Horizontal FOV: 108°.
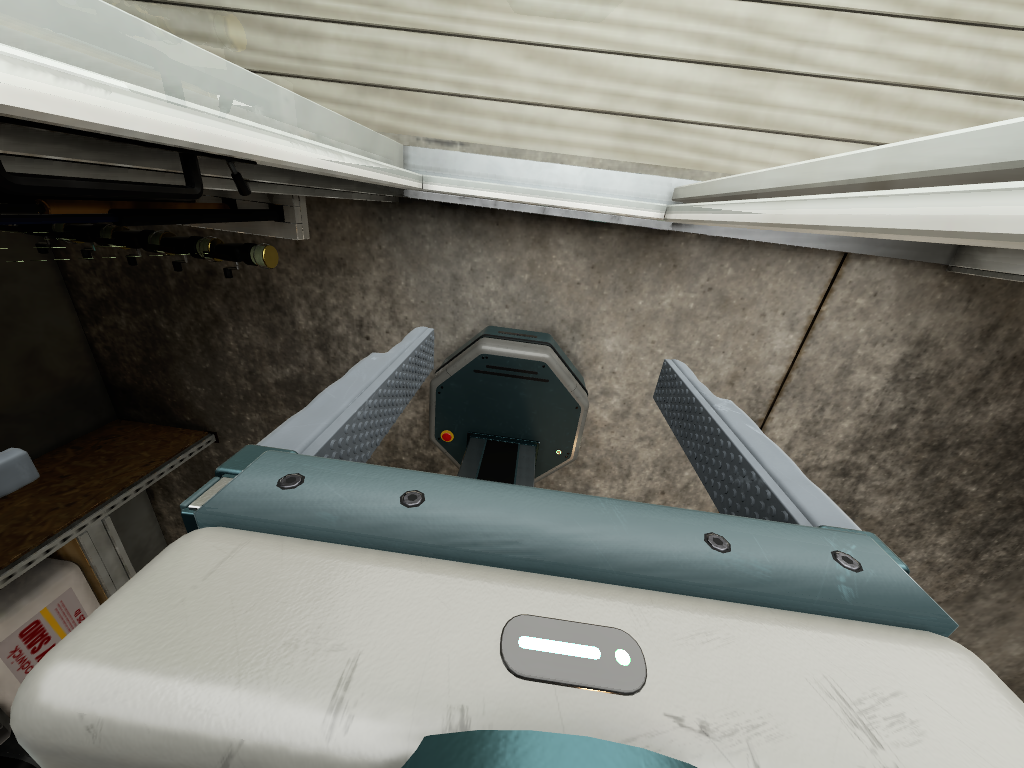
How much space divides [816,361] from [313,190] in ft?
5.541

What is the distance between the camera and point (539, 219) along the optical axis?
49.38 inches

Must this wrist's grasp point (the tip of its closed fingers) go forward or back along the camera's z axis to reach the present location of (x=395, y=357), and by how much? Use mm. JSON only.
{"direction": "back", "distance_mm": 47}

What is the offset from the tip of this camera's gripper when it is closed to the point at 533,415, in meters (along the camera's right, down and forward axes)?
(0.055, 0.119, 1.066)

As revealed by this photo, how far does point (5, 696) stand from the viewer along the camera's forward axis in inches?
44.99

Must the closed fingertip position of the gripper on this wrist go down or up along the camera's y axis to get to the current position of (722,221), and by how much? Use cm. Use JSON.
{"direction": "up", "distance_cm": 29.4}

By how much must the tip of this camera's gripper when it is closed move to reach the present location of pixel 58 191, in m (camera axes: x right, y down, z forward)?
(-0.400, -0.150, 0.106)

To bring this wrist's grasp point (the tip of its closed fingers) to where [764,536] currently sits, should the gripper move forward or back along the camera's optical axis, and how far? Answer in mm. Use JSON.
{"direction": "back", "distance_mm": 134}

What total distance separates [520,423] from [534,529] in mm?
1227

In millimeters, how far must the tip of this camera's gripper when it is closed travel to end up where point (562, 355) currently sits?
1147

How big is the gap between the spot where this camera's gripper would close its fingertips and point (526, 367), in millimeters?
996

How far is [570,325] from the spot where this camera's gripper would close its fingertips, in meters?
1.224

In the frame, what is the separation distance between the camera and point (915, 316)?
1.284m

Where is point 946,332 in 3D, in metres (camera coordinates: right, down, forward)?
(1.515, -0.180, 1.298)

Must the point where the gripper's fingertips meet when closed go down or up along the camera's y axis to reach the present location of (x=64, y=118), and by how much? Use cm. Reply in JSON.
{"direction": "up", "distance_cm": 18.3}

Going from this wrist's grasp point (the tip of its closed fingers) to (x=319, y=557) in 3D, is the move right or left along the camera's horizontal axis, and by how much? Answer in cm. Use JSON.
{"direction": "left", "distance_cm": 4.8}

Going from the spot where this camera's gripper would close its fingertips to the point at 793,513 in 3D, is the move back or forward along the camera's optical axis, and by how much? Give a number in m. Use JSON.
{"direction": "back", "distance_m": 0.110}

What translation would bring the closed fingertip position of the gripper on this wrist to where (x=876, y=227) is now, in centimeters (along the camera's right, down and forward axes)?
(34.7, -14.6, 16.6)

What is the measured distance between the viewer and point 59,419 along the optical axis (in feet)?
5.023

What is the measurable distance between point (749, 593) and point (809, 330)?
1654 mm
